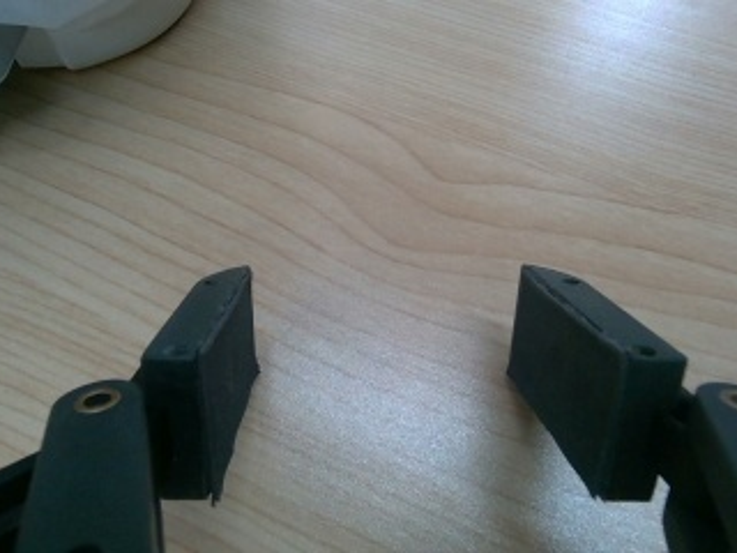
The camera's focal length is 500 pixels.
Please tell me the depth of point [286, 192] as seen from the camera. Close to 135 mm.
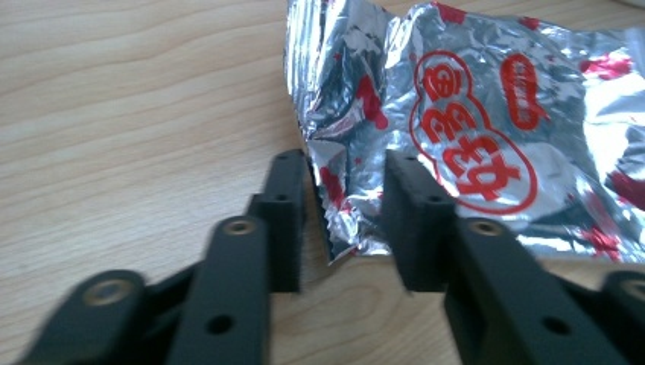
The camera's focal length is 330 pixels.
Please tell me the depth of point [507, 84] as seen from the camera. Close to 128 mm.
